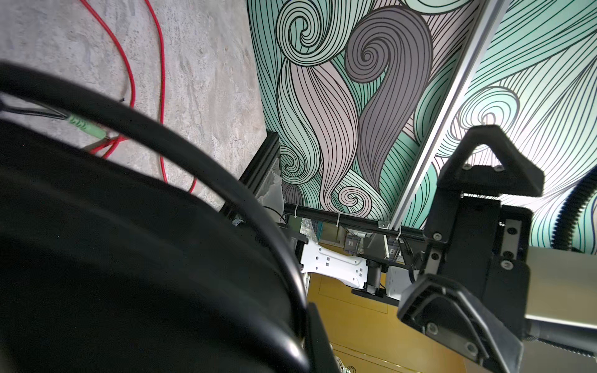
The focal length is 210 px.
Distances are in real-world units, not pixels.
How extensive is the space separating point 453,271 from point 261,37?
1.730 ft

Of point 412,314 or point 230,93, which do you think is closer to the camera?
point 412,314

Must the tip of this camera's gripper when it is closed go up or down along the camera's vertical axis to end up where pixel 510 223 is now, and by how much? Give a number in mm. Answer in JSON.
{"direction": "up", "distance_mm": 27}

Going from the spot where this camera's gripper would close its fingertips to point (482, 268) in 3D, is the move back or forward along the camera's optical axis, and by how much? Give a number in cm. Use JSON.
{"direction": "forward", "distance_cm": 6.8}

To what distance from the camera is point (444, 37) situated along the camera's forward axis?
0.392 metres

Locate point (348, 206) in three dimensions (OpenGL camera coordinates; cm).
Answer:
(19.3, -5.0, -75.0)

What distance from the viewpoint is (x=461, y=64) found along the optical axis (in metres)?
0.390

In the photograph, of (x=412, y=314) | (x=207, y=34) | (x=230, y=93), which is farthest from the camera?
(x=230, y=93)

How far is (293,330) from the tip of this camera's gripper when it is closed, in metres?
0.021

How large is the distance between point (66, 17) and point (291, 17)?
0.389 metres

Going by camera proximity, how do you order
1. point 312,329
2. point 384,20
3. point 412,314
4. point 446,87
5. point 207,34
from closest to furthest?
point 312,329
point 412,314
point 207,34
point 384,20
point 446,87

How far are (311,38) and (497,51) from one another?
1.143 feet

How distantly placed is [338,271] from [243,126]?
34.0 centimetres

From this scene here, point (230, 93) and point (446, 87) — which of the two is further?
point (446, 87)

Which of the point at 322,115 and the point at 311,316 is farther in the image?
the point at 322,115

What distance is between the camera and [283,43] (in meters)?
0.468

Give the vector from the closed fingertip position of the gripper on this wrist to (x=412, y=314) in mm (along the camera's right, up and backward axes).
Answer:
(84, -30, -53)

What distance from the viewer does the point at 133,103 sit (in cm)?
21.3

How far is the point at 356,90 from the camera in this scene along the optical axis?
0.492 metres

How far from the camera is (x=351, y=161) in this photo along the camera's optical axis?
61.7cm

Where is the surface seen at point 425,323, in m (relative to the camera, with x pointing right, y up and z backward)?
(0.094, -0.088, -0.149)

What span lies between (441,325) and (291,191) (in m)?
0.650

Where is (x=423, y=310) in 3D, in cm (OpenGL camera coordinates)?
(9.2, -7.9, -14.9)

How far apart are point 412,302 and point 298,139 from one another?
1.716ft

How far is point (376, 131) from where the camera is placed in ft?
1.776

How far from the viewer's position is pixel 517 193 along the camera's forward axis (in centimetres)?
16.0

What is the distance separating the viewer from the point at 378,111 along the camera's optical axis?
51.0cm
